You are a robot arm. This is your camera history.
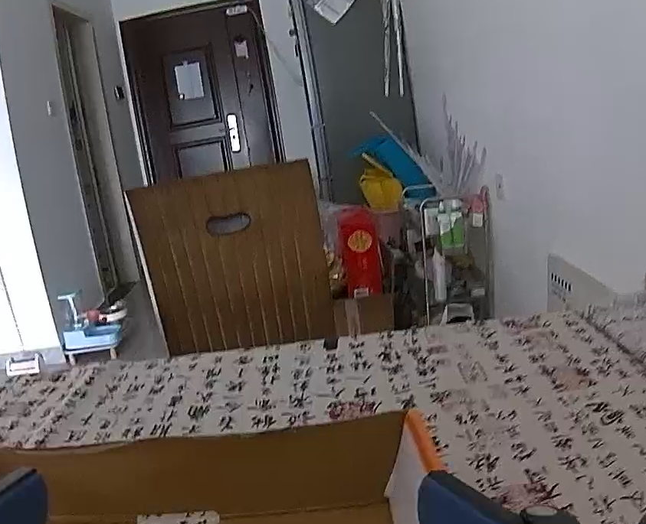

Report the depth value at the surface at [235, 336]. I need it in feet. 3.9 feet.
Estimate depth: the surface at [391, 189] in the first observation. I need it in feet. 8.6 feet.
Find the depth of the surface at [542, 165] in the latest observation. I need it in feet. 4.9 feet.
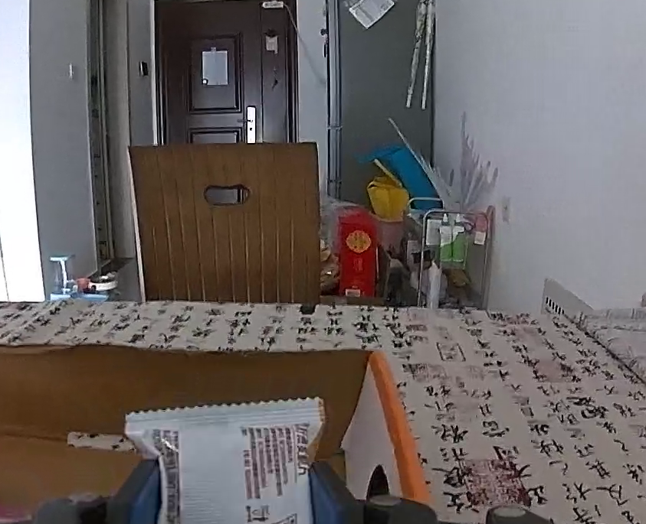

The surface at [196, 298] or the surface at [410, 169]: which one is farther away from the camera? The surface at [410, 169].
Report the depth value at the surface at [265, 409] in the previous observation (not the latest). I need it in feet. 1.7 feet.
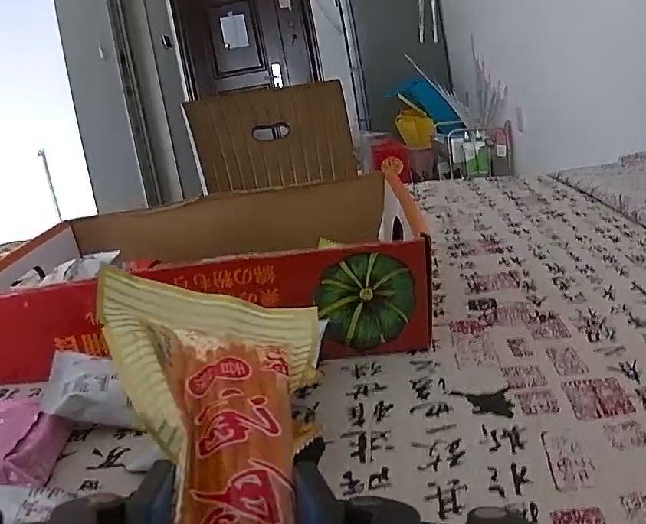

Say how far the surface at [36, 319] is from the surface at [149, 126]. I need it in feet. 13.1 feet.
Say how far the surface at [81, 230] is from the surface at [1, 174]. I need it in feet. 9.0 feet.
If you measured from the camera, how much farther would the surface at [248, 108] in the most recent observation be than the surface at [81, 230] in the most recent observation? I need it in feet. 2.7 feet.
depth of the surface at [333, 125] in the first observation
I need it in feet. 9.8 feet.
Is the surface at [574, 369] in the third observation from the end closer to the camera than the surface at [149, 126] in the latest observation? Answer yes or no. Yes.
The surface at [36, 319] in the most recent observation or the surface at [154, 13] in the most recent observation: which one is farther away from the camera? The surface at [154, 13] in the most recent observation.
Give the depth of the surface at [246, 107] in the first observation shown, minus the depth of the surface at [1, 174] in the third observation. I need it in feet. 6.0 feet.
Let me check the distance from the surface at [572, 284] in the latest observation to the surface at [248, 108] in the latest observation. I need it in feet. 3.6 feet.
